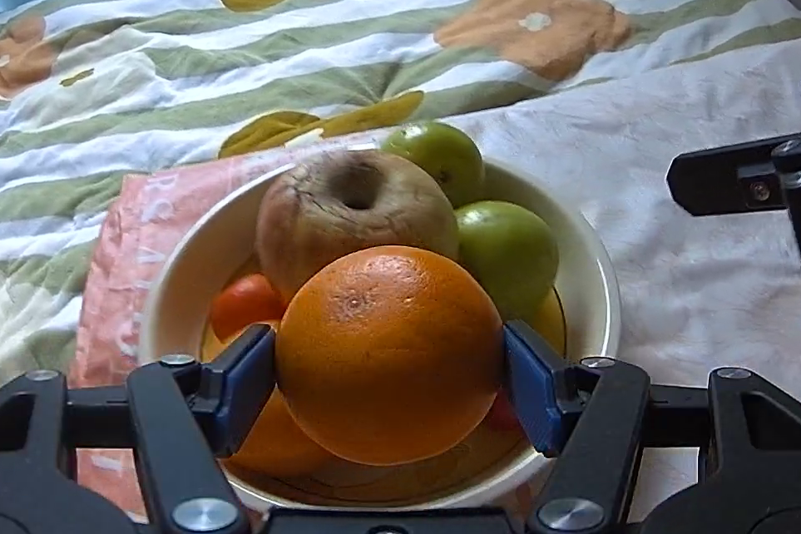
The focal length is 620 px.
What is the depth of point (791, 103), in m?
0.372
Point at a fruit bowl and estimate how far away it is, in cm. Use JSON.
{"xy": [486, 467], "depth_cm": 19.9}
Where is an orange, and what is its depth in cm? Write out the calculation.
Location: (389, 343)
Endpoints: (275, 356), (502, 356)
Size in the image = 502 - 275 = 227 px
Real size ~ 5.1 cm
Depth = focal length * real size / size in the image = 620 * 5.1 / 227 = 13.9 cm
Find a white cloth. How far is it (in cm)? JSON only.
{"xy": [744, 313], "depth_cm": 25.2}
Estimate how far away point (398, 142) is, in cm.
27.3
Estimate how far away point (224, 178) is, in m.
0.357
